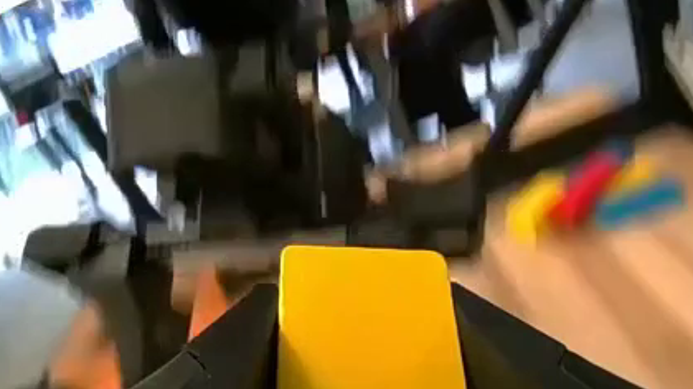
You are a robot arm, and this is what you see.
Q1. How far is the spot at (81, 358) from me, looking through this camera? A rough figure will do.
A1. 59 cm.

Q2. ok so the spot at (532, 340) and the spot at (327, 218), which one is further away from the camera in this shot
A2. The spot at (327, 218).

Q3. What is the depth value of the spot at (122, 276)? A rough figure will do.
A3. 19 cm.

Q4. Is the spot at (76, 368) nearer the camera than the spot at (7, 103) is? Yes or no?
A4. Yes.

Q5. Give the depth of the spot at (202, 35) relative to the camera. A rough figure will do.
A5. 20 cm.

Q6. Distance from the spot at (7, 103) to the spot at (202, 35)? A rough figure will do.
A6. 441 cm.

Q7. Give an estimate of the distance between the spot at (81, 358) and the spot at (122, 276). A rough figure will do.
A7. 48 cm.

